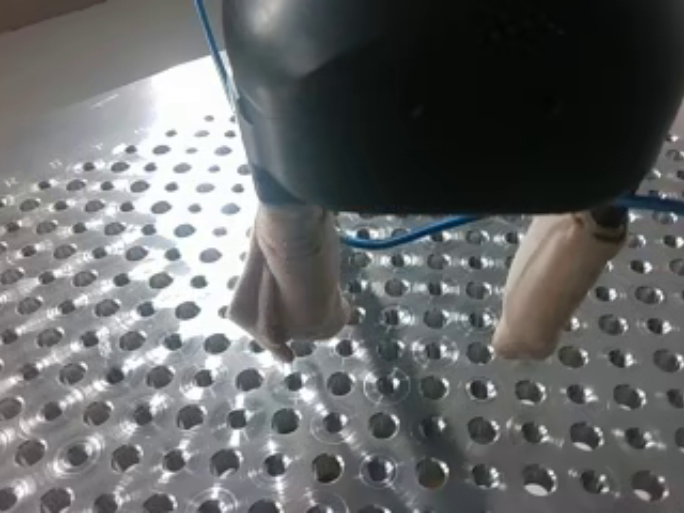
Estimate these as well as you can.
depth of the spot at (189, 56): 38cm
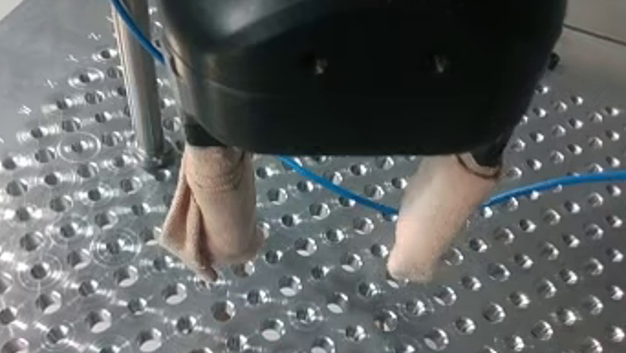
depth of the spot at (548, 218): 26cm
